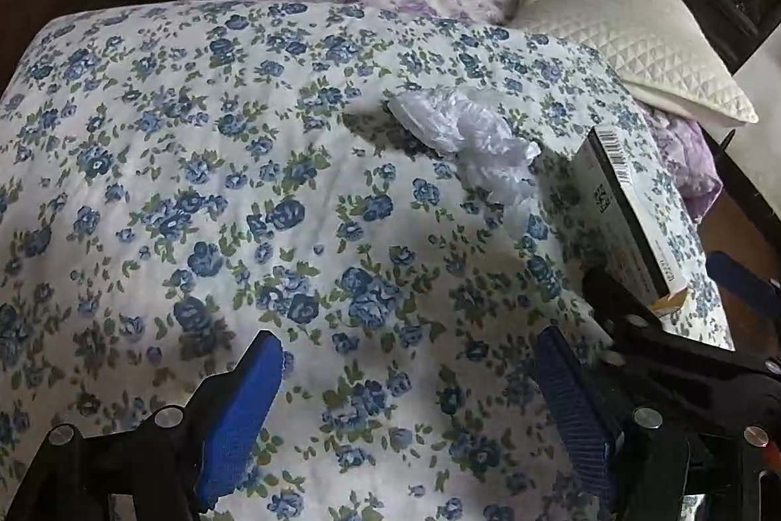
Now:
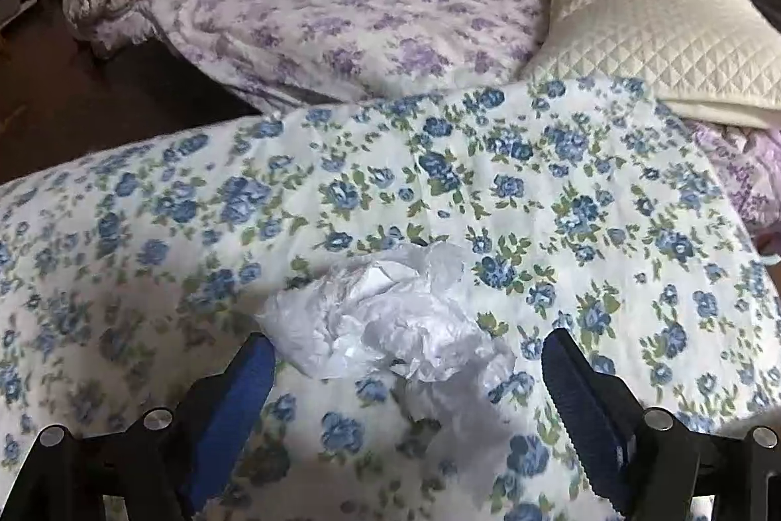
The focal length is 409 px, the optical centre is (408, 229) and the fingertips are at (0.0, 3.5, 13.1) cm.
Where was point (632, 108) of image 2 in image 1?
[591, 65]
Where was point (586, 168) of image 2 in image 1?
[560, 89]
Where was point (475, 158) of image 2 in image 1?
[493, 65]
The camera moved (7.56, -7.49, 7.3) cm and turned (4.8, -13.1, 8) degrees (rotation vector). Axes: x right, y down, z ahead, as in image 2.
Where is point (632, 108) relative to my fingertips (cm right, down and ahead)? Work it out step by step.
Match in image 1: (591, 65)
Lens distortion: too large to triangulate
Depth ≈ 22.5 cm
Right of the camera ≈ 14.3 cm
Down from the camera ≈ -7.7 cm
Offset = (right, down, depth) - fingertips = (14.3, -7.7, 22.5) - (0.0, 3.5, 13.1) = (14.3, -11.2, 9.4) cm
Between the fingers? no
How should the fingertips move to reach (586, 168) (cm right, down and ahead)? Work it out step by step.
Match in image 1: (560, 89)
Lens distortion: too large to triangulate
Depth ≈ 19.3 cm
Right of the camera ≈ 9.0 cm
Down from the camera ≈ -3.1 cm
Offset = (right, down, depth) - fingertips = (9.0, -3.1, 19.3) - (0.0, 3.5, 13.1) = (9.0, -6.6, 6.2) cm
Between the fingers? no
